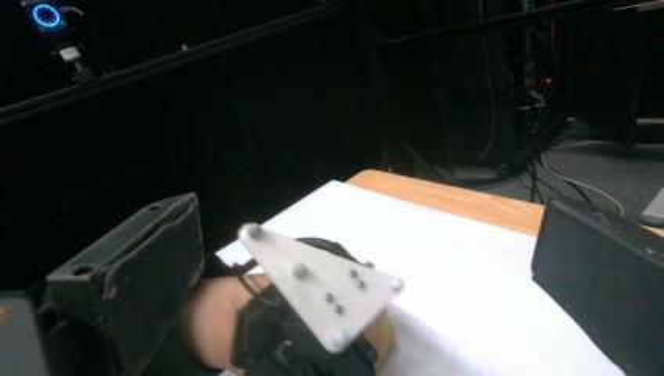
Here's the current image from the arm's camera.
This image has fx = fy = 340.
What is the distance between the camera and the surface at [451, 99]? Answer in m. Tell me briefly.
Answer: Close to 1.46 metres.
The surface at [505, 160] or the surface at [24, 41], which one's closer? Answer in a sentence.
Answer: Pretty sure it's the surface at [24, 41].
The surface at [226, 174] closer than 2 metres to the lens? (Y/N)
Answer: Y
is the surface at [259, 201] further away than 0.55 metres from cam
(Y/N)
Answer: Y
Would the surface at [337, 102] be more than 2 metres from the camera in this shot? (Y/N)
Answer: N
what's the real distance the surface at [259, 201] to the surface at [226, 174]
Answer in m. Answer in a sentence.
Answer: It comes to 0.17 metres.
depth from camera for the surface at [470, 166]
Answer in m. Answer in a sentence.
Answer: The camera is 1.64 metres from the surface at [470, 166].
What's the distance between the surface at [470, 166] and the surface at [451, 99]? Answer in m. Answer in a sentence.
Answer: I'd say 0.36 metres.
